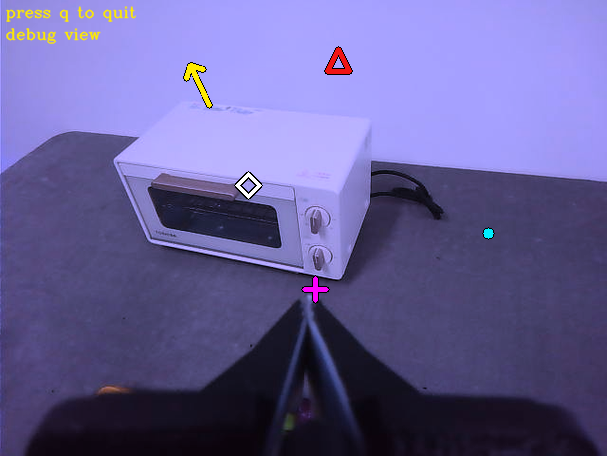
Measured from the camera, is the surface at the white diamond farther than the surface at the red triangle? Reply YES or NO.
NO
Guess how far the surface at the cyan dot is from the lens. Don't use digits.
Seventy-eight centimetres
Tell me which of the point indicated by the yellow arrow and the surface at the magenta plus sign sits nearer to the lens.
The surface at the magenta plus sign
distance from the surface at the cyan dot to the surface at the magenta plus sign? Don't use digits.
Thirty-four centimetres
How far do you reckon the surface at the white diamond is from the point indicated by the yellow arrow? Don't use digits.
Forty-nine centimetres
